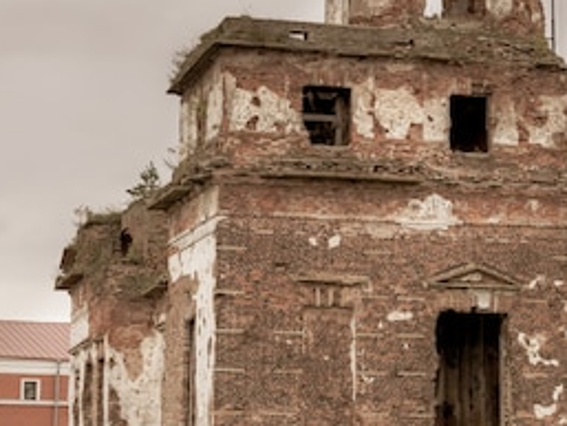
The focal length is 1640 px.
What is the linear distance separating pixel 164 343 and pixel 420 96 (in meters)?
7.68

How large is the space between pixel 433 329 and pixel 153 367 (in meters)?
7.96

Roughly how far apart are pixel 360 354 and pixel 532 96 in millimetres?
5903

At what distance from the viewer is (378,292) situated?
1131 inches

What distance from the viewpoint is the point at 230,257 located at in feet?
93.0

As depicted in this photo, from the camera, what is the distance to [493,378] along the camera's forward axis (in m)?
32.0

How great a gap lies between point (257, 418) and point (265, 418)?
151 mm

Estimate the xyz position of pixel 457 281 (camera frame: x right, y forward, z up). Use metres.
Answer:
(3.08, 29.00, -1.21)

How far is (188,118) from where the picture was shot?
1260 inches

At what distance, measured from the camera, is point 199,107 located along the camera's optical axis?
102ft

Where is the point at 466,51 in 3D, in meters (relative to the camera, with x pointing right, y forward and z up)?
(3.35, 29.91, 2.95)

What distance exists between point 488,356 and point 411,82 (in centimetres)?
592

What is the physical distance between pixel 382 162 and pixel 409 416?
4475 millimetres

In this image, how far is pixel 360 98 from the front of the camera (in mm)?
29492

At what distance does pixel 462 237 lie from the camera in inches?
1152

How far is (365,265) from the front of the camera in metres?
28.8

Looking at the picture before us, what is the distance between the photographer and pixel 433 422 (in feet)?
94.5

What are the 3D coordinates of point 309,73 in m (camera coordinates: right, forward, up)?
(0.47, 29.48, 2.49)
